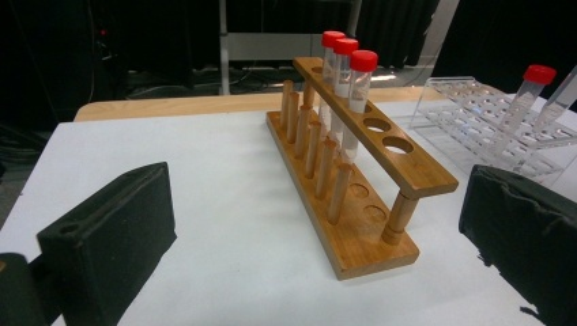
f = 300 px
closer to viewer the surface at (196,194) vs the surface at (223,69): surface at (196,194)
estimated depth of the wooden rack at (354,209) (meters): 0.26
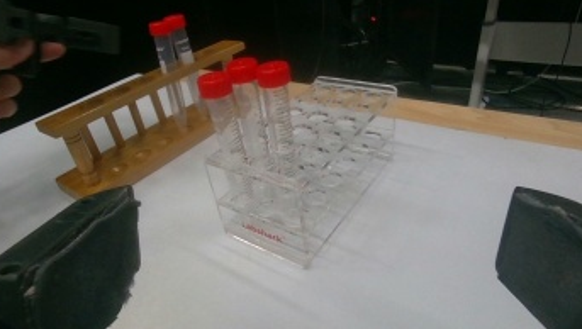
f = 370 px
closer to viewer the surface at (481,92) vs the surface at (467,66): surface at (481,92)
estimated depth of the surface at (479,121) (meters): 0.44
